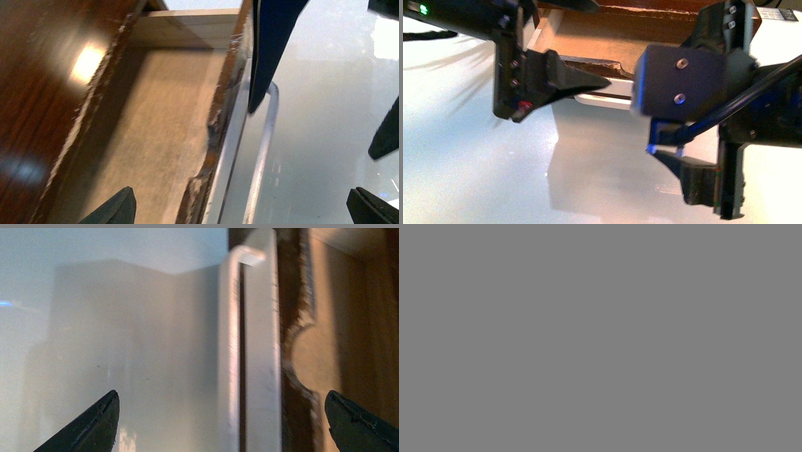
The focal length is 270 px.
The side of the gripper that the drawer at pixel x=155, y=144 is on is the left.
The gripper's remaining advance to be level with the drawer at pixel x=155, y=144 is 14.7 centimetres.
